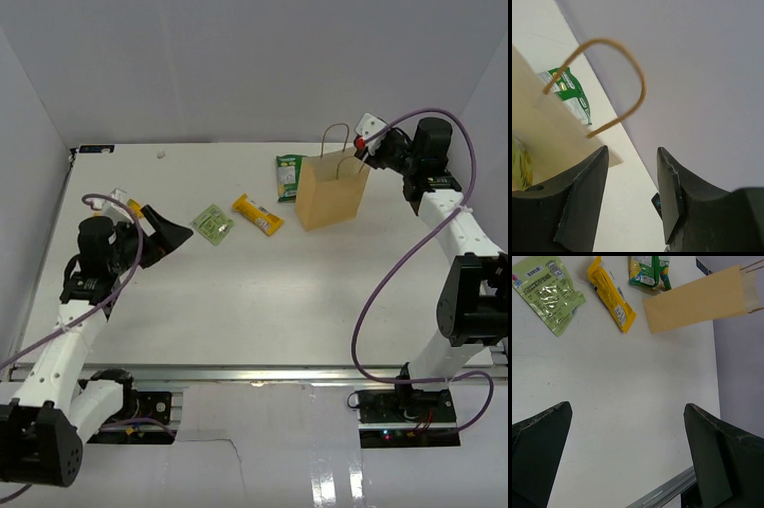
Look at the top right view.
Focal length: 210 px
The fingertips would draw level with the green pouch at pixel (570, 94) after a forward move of 21.8 cm.
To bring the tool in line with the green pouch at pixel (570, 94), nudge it left.
